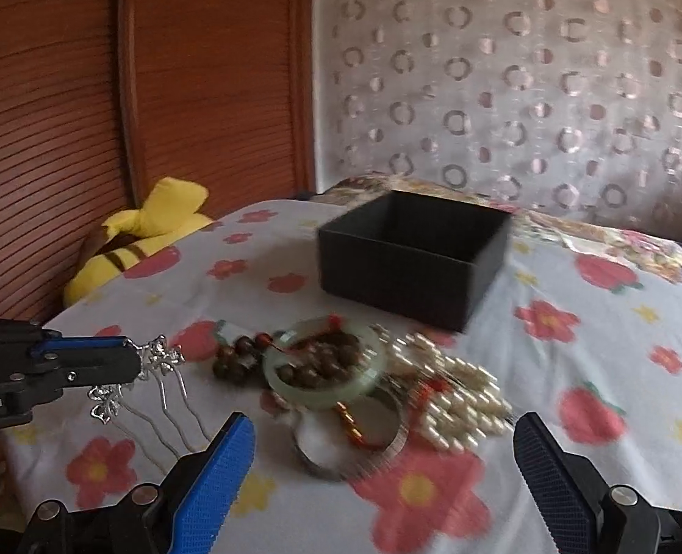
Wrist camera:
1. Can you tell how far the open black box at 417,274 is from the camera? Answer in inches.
About 9.9 in.
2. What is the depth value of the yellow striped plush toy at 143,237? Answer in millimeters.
About 712 mm.
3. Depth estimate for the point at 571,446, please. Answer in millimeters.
About 161 mm.
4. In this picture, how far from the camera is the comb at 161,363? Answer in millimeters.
About 182 mm.
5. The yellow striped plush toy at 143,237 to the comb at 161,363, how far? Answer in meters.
About 0.633 m.
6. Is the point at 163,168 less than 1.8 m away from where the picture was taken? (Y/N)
Y.
